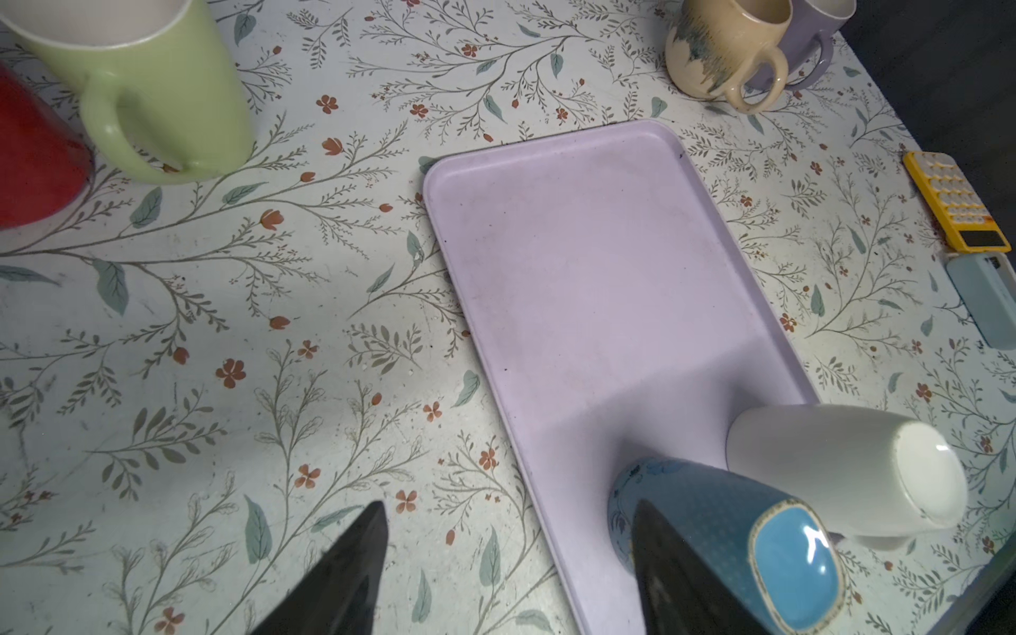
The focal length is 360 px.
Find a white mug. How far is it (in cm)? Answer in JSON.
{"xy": [865, 464], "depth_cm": 20.7}
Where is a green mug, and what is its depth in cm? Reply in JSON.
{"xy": [143, 58], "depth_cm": 17.2}
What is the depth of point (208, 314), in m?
0.235
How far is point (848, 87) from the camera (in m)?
0.484
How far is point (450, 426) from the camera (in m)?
0.249
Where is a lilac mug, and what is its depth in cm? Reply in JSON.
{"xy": [809, 32], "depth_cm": 36.6}
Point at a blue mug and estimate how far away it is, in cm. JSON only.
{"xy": [756, 534], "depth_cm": 16.5}
